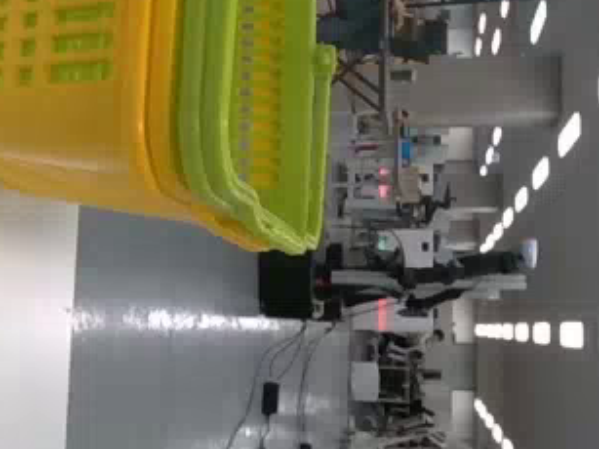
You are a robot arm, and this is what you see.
nearer the camera, the surface at (266, 200) or the surface at (133, 114):
surface at (133, 114)
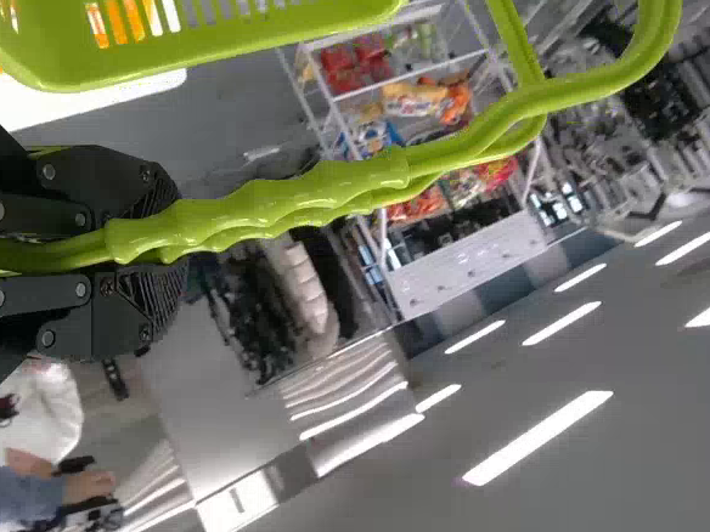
nearer the camera, the surface at (601, 335) or the surface at (658, 75):
surface at (658, 75)
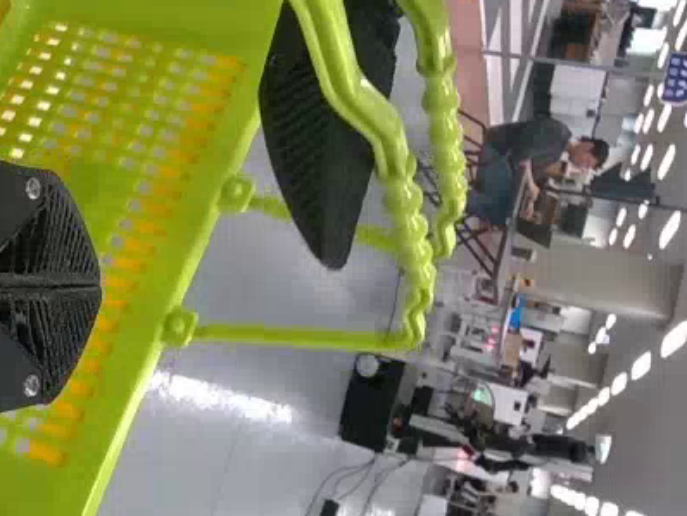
nearer the camera, the surface at (102, 503) or the surface at (371, 497):
surface at (102, 503)
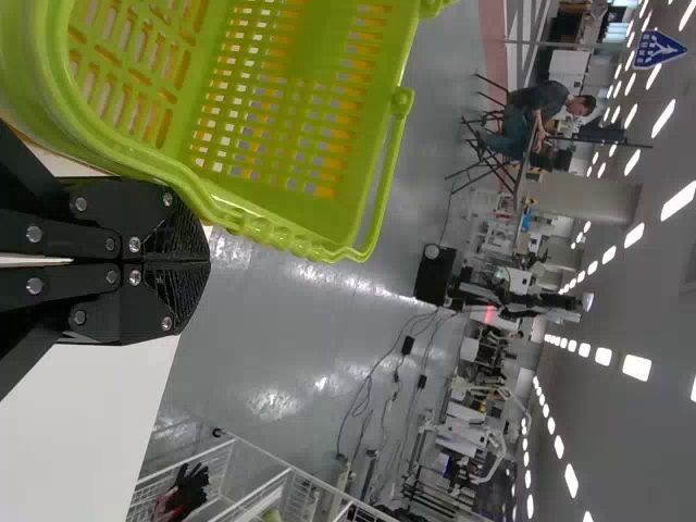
nearer the camera, the surface at (94, 427) or the surface at (436, 271):
surface at (94, 427)
